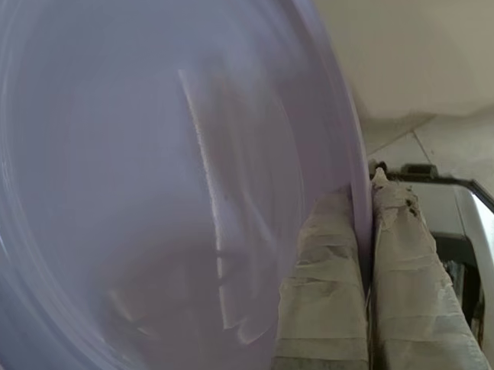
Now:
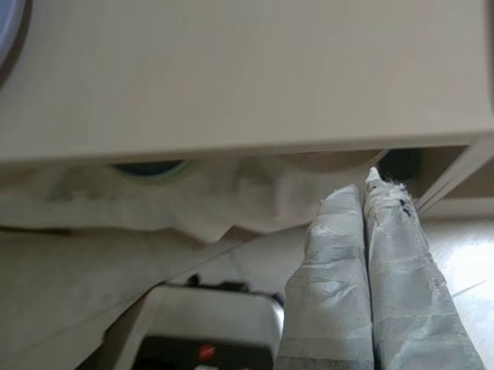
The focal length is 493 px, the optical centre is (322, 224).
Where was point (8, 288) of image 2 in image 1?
hidden
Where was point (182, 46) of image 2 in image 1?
out of view
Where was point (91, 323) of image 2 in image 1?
hidden
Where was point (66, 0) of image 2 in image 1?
out of view
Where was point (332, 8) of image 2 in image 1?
out of view
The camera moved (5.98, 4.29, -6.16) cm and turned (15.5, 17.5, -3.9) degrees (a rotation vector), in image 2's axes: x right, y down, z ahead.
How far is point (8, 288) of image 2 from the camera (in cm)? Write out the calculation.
Same point in image 1: hidden, so can't triangulate
Estimated depth ~ 126.0 cm
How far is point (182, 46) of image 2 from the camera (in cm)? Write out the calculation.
Same point in image 1: out of view, so can't triangulate
Estimated depth ~ 28.1 cm
